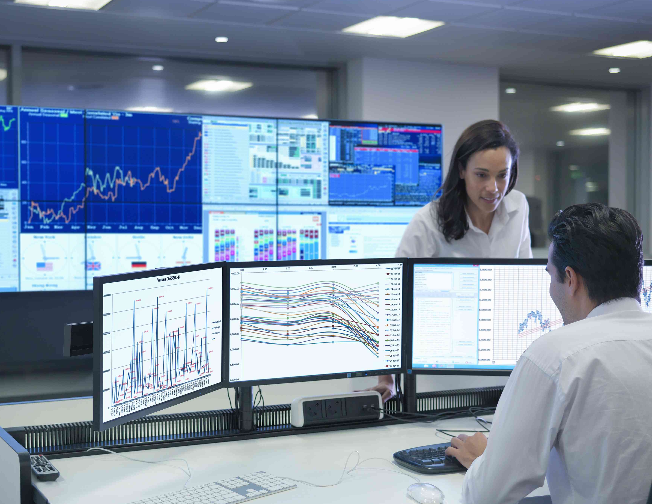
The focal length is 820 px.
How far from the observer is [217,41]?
5.75 metres

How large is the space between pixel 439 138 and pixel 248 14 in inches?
63.2

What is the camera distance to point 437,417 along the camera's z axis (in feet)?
7.19

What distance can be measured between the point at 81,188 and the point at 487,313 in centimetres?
308

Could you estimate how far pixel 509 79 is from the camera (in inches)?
283

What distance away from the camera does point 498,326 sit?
219 centimetres

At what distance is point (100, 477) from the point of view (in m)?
1.63

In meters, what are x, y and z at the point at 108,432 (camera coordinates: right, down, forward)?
(-0.51, 0.42, 1.89)

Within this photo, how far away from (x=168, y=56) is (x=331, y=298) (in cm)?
450

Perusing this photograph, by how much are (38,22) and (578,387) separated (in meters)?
4.65

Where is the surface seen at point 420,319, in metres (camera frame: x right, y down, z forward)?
(0.25, 0.18, 2.17)

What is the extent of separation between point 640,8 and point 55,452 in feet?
14.9

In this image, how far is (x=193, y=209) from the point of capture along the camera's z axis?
488 cm

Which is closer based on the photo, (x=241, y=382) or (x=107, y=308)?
(x=107, y=308)

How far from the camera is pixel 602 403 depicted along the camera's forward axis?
135 centimetres

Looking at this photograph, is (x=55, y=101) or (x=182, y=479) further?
(x=55, y=101)

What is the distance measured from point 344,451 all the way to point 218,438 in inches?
12.0

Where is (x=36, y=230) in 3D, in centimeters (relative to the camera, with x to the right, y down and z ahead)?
(-161, -12, 450)

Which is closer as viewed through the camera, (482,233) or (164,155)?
(482,233)

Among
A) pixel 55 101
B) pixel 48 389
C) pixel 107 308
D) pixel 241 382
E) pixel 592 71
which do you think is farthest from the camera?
pixel 592 71

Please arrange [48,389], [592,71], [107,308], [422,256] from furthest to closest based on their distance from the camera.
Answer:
[592,71] → [48,389] → [422,256] → [107,308]

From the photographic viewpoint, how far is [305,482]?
1646 millimetres

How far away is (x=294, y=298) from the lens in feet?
6.62
